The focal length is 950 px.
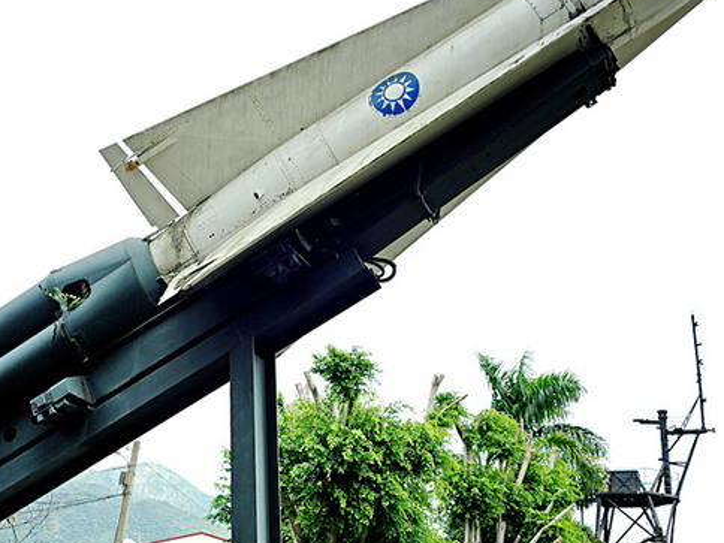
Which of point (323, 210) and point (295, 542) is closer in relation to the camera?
point (323, 210)

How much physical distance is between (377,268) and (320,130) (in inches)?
40.6

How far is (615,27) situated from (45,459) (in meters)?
4.69

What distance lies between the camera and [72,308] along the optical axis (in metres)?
6.37

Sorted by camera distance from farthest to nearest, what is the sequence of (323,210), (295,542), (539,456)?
(539,456) → (295,542) → (323,210)

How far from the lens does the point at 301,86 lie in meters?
6.68

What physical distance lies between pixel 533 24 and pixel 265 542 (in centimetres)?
364

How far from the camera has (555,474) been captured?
79.7 feet

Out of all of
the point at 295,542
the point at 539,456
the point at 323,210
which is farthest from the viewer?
the point at 539,456

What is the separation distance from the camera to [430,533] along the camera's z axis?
17.4 meters

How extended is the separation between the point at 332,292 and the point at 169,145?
1.79 metres

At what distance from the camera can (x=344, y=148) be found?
612cm

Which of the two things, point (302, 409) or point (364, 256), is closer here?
point (364, 256)

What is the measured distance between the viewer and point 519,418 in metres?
26.1

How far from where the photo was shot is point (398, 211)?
5.91m

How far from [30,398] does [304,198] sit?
8.17ft

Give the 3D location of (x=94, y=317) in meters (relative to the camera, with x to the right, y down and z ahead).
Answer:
(-1.79, 0.31, 6.26)

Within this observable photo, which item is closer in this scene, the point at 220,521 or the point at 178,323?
the point at 178,323

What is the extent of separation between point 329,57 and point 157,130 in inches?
52.6

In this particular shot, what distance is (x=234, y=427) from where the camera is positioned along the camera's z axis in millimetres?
5862

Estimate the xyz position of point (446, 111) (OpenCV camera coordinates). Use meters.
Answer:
(0.50, -0.95, 5.69)

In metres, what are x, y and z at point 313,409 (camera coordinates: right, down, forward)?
(-0.90, 2.51, 17.13)

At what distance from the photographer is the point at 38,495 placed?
22.2 feet
